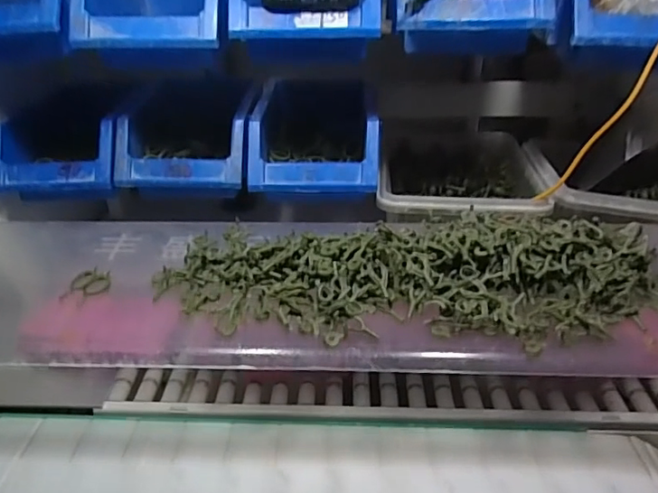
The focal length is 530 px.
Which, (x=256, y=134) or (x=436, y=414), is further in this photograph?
(x=256, y=134)

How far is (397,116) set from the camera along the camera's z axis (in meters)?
0.630

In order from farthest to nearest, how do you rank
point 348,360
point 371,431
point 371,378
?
point 371,378, point 371,431, point 348,360

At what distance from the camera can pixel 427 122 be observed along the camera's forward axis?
2.075 feet

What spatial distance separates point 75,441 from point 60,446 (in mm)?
11

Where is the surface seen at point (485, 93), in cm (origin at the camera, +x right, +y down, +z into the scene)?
(18.0, -17.6, 60.8)

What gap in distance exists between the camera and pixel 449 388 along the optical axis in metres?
0.454

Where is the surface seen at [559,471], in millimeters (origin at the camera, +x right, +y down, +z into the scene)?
(163, 160, 375)

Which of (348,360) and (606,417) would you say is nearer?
(348,360)

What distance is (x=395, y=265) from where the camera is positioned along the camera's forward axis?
385 millimetres

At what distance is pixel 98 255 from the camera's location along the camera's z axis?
1.465 ft

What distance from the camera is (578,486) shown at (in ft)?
1.204

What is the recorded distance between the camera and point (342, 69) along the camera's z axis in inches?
25.09

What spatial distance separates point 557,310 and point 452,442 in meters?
0.127

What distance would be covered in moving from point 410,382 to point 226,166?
0.845 ft

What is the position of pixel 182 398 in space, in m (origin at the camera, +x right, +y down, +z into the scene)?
(-0.126, 0.130, 0.449)

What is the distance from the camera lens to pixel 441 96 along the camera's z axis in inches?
24.34

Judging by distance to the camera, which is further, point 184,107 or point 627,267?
point 184,107

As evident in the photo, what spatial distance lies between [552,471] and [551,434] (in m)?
0.035

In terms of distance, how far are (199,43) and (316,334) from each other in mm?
252

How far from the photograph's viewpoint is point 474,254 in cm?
37.9

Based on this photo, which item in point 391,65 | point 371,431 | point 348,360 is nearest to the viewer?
point 348,360

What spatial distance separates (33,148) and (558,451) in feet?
1.862
